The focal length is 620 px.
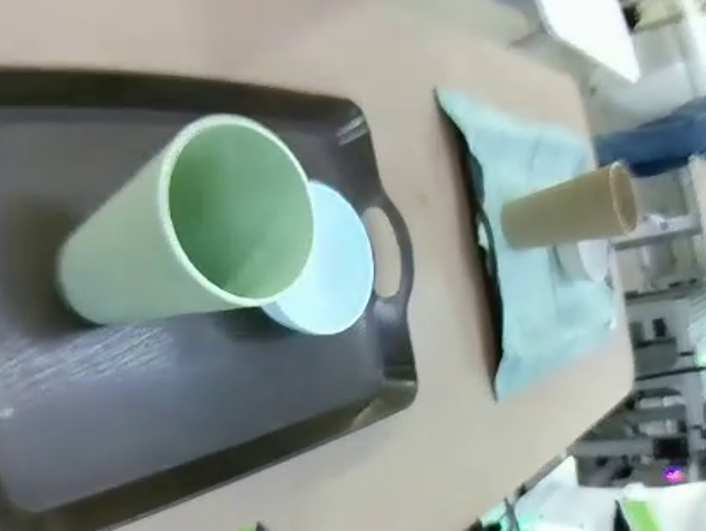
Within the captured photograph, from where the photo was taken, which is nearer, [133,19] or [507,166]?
[133,19]

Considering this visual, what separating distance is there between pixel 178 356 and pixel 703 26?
14.840ft

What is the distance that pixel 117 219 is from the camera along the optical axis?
11.14 inches

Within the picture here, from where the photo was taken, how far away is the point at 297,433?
0.468m

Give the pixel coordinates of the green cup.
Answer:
(188,223)

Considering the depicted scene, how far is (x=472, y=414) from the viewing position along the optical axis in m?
0.668

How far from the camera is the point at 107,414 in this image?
0.368 metres

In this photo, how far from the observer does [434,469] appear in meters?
0.602

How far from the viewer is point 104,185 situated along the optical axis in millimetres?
395

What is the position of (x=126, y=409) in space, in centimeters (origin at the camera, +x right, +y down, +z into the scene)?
(-14.8, 9.0, 37.9)

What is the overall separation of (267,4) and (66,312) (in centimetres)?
33.0

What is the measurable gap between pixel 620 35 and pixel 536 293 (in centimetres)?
104.1

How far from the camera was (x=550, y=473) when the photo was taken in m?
1.057

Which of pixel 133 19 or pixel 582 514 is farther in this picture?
pixel 582 514

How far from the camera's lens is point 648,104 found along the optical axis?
12.551 feet

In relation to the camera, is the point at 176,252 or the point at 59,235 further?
the point at 59,235

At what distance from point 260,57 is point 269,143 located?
25.5 centimetres

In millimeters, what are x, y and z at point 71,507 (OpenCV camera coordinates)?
(-174, 141, 333)
